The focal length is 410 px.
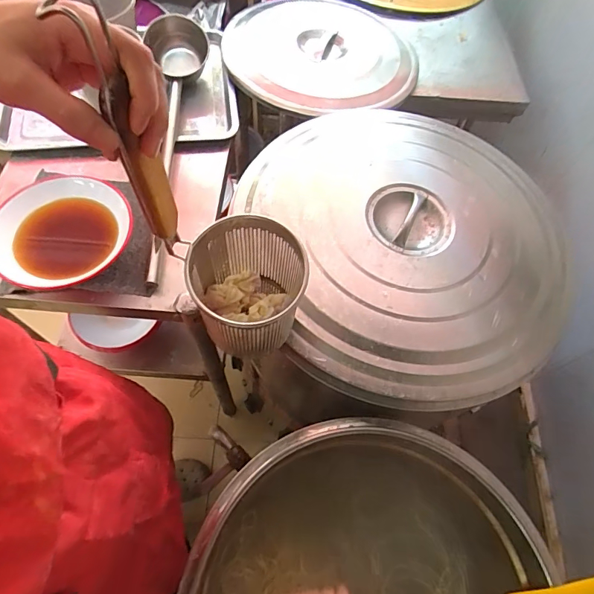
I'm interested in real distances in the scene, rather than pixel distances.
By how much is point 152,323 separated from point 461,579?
73.1cm

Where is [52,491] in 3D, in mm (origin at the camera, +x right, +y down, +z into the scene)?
(-161, 128, 273)

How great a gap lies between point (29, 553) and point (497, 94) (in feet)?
3.37

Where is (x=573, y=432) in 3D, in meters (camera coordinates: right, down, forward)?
(0.576, 0.283, 0.863)

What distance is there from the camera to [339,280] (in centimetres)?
56.1

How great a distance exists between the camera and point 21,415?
0.869 feet

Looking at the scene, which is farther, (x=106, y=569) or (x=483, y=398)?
(x=483, y=398)

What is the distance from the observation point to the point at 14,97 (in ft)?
0.75

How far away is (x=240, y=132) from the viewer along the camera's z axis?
0.94 meters

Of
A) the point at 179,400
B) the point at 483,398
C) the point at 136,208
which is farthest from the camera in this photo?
the point at 179,400

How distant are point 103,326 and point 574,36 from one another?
118.6 centimetres

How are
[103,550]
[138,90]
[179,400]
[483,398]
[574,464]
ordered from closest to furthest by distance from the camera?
[138,90] → [103,550] → [483,398] → [574,464] → [179,400]

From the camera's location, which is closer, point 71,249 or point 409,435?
point 409,435

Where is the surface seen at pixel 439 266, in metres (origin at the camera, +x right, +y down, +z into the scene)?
(0.200, -0.043, 0.581)

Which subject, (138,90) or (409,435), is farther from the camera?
(409,435)

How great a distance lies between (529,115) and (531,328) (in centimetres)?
63.4

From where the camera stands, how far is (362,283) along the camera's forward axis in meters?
0.56

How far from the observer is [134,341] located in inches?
34.45

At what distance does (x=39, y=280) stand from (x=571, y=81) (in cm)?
108.4

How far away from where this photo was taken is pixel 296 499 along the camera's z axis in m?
0.70

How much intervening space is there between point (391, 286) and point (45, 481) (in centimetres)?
43.6

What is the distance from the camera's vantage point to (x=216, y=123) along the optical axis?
2.578 ft

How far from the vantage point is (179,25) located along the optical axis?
2.662 feet
